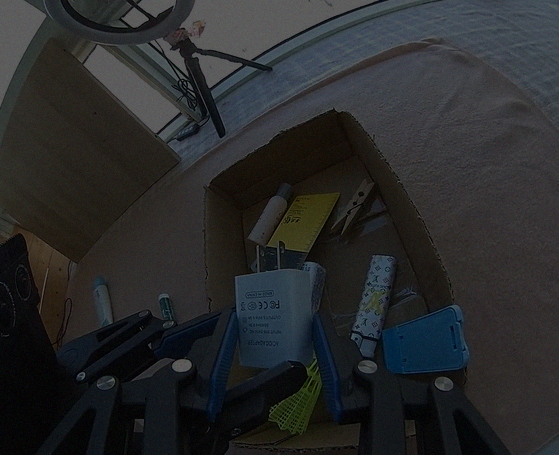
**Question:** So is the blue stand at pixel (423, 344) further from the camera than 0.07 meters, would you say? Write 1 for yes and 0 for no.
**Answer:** 1

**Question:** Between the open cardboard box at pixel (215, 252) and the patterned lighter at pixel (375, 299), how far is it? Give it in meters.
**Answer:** About 0.150 meters

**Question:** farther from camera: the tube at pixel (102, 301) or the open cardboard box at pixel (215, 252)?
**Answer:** The tube

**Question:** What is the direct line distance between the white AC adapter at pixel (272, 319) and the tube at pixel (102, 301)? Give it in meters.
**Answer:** About 0.461 meters

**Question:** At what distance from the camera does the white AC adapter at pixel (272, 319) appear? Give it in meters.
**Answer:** About 0.110 meters

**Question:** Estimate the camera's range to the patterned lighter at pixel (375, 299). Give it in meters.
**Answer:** About 0.182 meters

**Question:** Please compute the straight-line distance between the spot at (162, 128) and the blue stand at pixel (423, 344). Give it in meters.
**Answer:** About 0.694 meters

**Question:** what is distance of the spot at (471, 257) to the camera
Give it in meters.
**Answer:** About 0.169 meters

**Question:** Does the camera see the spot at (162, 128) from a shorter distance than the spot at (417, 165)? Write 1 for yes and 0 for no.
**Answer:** 0

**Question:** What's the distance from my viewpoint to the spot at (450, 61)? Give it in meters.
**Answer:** About 0.255 meters

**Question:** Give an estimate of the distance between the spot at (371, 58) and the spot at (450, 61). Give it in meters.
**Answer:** About 0.126 meters

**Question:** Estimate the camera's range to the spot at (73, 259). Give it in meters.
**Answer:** About 0.646 meters

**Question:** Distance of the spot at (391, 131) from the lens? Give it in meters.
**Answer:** About 0.262 meters

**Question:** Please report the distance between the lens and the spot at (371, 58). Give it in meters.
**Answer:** About 0.328 meters

